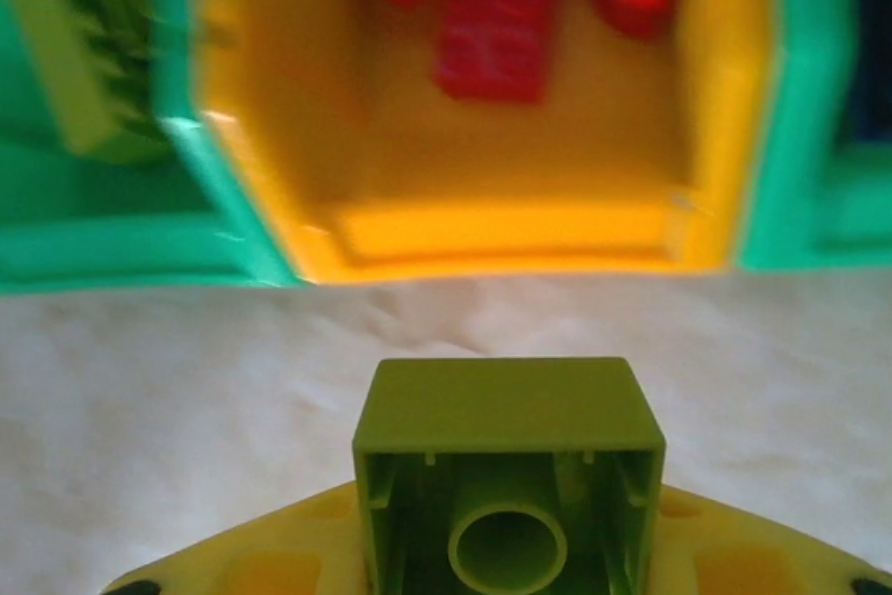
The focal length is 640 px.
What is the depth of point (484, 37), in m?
0.187
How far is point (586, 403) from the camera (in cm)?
7.4
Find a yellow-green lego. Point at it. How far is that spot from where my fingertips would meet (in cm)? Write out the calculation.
Where the fingertips would meet: pixel (488, 514), depth ≈ 9.3 cm
Yellow-green lego: pixel (94, 86), depth ≈ 19.9 cm
Forward = object depth - fingertip depth = 19.9 - 9.3 = 10.6 cm
Right of the fingertips ≈ -12.4 cm
Down from the fingertips ≈ -9.5 cm
Distance = √(forward² + right² + down²) = √(10.6² + (-12.4)² + (-9.5)²) = 18.9 cm
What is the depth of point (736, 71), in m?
0.123
